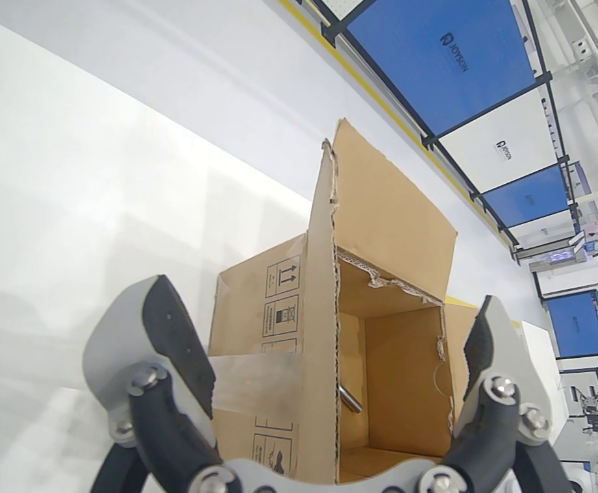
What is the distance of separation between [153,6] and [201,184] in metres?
1.253

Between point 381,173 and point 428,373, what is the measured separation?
1.034 feet

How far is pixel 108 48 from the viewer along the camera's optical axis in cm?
108.2

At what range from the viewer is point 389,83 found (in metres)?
2.522

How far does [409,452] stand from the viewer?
0.424m

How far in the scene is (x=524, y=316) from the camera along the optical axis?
4.335 meters

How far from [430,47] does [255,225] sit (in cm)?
245.9

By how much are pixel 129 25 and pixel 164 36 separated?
0.414 ft

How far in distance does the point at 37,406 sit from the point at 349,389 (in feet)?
1.296

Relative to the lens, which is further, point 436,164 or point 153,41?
point 436,164

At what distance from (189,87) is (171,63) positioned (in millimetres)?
98

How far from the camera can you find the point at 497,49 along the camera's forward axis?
7.116 feet

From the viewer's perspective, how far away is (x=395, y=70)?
2419mm

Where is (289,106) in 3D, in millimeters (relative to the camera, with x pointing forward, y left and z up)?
(1685, 44, 716)

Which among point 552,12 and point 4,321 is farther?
point 552,12

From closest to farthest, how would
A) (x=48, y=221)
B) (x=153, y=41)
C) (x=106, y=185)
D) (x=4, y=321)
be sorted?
(x=4, y=321) < (x=48, y=221) < (x=106, y=185) < (x=153, y=41)

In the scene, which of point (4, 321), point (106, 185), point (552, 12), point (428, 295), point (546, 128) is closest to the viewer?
point (4, 321)

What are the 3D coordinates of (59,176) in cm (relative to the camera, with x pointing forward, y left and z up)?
(31.2, 22.4, 6.5)

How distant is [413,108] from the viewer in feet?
8.898

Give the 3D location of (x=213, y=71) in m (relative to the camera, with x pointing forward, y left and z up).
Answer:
(1.383, 0.350, 0.718)

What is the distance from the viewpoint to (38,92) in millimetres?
325

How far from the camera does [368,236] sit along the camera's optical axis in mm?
342

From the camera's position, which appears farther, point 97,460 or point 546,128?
point 546,128
